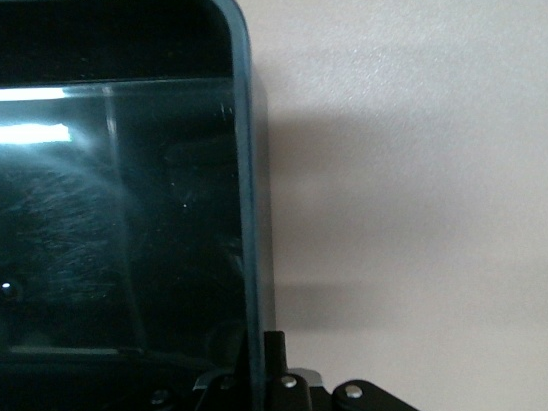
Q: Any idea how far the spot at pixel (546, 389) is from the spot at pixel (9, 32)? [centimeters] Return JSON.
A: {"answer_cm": 29.2}
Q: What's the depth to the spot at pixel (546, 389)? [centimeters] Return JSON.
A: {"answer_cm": 20.8}
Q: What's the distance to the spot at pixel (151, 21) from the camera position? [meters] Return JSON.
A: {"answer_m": 0.104}
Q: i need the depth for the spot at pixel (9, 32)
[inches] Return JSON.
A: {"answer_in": 4.6}
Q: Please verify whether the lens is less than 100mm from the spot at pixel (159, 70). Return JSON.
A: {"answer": false}
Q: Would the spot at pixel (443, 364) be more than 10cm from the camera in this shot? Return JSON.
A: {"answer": true}
